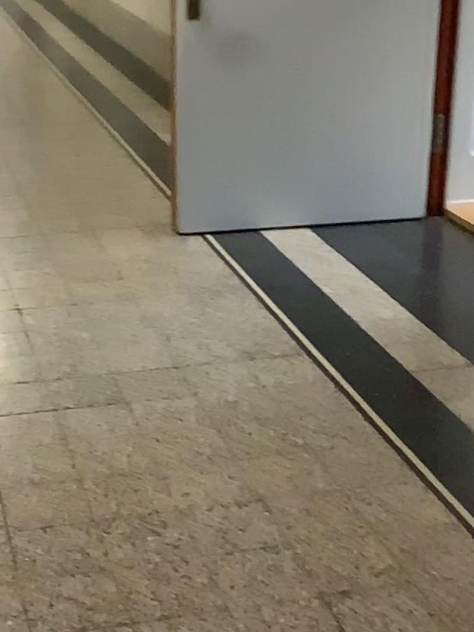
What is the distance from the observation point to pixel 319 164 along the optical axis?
16.1ft

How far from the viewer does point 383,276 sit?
4.46 m

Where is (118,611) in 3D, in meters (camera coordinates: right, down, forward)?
(-0.24, 0.60, 2.54)

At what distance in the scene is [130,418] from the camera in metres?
3.38

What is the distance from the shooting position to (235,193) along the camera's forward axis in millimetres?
4882

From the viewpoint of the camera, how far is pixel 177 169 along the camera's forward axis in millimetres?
4786

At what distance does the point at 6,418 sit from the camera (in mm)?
3360

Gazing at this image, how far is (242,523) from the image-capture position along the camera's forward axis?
2.88 metres

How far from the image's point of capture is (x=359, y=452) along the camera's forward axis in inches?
127

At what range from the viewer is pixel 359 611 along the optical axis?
257cm
